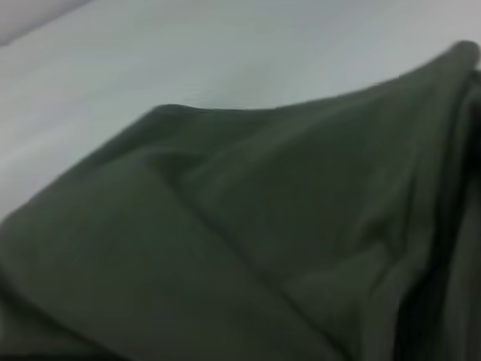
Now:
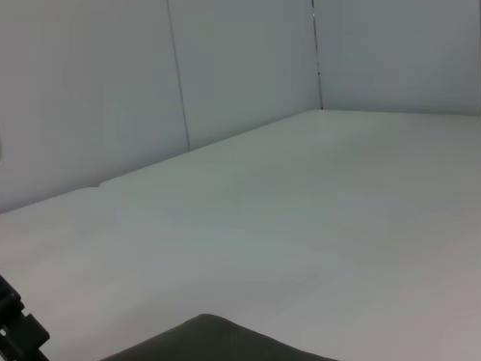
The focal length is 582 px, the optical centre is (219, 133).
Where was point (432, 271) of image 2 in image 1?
[345, 37]
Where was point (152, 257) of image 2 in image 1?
[83, 85]
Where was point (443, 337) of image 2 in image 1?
[358, 80]
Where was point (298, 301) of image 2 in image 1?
[227, 86]
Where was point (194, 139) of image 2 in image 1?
out of view
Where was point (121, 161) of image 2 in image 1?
[32, 15]
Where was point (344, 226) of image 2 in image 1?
[262, 22]
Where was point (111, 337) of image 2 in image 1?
[56, 150]
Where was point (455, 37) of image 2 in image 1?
out of view
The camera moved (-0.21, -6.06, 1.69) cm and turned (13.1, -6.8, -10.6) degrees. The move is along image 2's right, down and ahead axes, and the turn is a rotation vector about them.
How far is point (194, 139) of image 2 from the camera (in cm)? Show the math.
Match in image 1: out of view, so can't triangulate
Depth by eye: about 115.4 cm
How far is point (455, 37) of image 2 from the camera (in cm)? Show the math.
Match in image 1: out of view, so can't triangulate
Depth by eye: about 108.5 cm
